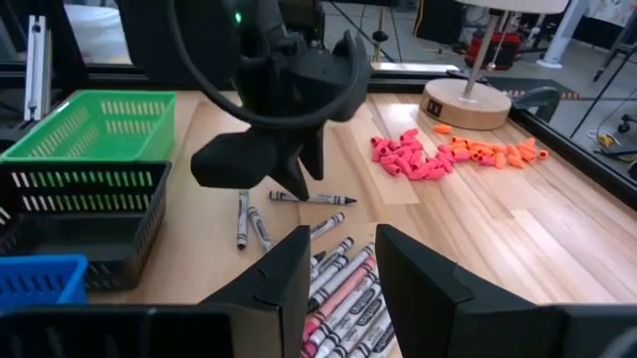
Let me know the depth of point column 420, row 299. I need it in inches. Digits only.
2.9
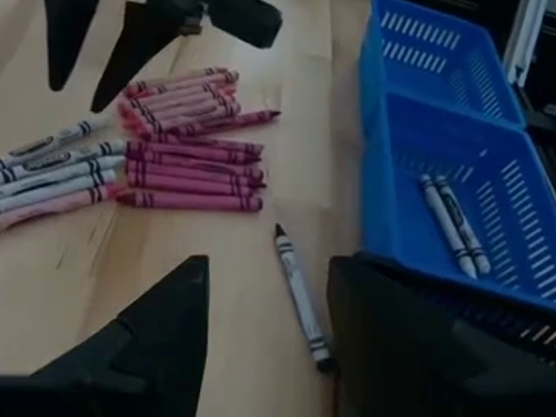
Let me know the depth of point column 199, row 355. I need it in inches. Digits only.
3.4
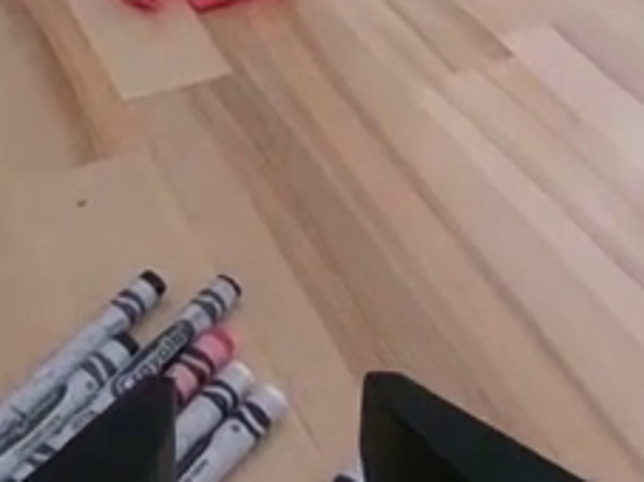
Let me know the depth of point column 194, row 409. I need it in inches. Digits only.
8.7
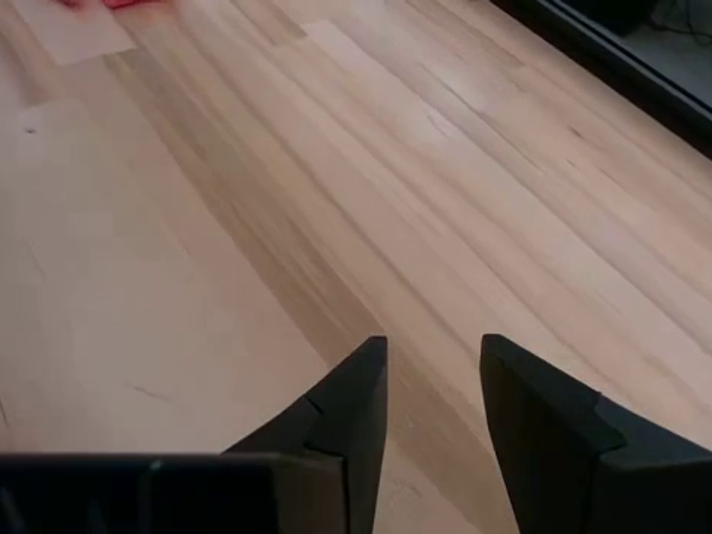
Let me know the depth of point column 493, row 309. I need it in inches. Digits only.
8.2
